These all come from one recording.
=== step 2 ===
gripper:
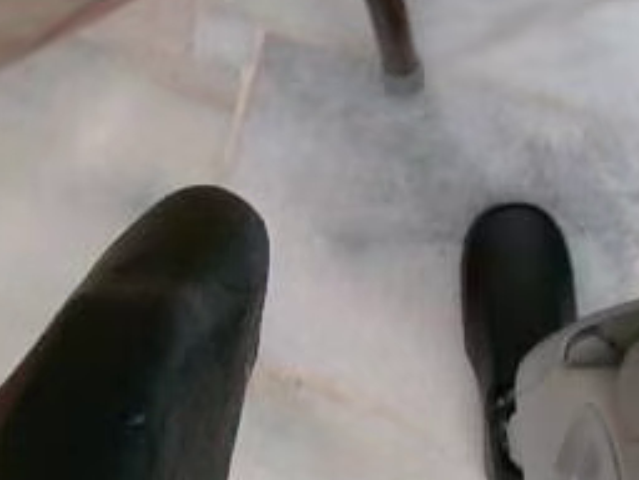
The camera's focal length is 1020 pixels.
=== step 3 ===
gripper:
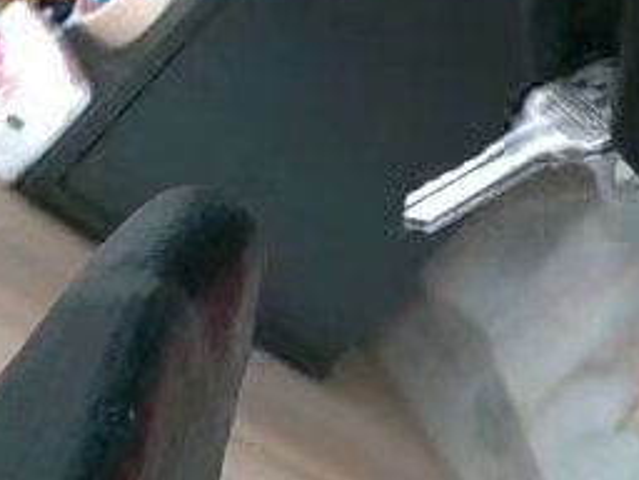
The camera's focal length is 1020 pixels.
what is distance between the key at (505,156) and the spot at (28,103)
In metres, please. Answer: 0.674
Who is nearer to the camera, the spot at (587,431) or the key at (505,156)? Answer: key at (505,156)
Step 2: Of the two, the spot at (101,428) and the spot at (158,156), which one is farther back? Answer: spot at (158,156)
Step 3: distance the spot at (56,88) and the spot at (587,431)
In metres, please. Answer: 0.600
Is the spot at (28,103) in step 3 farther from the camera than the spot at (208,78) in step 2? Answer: Yes
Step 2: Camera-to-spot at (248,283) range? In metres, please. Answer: 0.099
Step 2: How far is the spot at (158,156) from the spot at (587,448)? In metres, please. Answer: 0.413
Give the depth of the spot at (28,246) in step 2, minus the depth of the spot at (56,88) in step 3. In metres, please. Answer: -0.116
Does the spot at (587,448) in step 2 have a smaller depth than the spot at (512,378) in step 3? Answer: Yes
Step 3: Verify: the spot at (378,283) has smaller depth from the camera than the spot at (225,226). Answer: No
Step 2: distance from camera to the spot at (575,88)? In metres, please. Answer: 0.618
